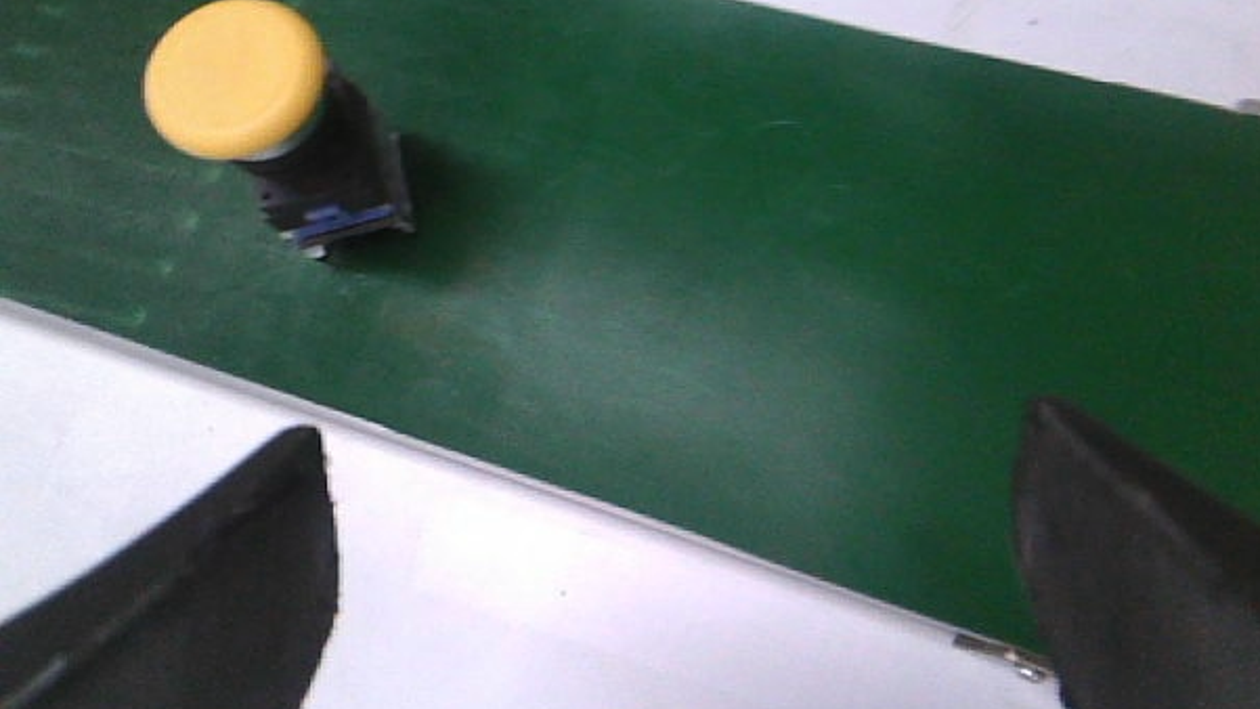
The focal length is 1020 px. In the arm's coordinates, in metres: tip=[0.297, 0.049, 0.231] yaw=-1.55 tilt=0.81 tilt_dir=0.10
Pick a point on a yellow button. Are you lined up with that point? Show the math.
Yellow button: at (233, 84)
Where the gripper would land if lowered straight down: (747, 619)
Offset right in the picture ≈ -0.095 m
Offset up in the picture ≈ 0.097 m
Picture right, in the arm's axes = (cos(yaw), sin(yaw)) = (cos(-1.55), sin(-1.55)) = (0.021, -1.000)
Picture up, in the arm's axes = (-sin(yaw), cos(yaw)) = (1.000, 0.021)
Move = offset right * picture right + offset up * picture up = -0.095 * (0.021, -1.000) + 0.097 * (1.000, 0.021) = (0.095, 0.097) m
Target = tip + move = (0.297, 0.049) + (0.095, 0.097) = (0.392, 0.146) m
Length of the move = sqrt(0.095^2 + 0.097^2) = 0.136 m
Lined up (within 0.02 m)? 0.136 >= 0.02, so no
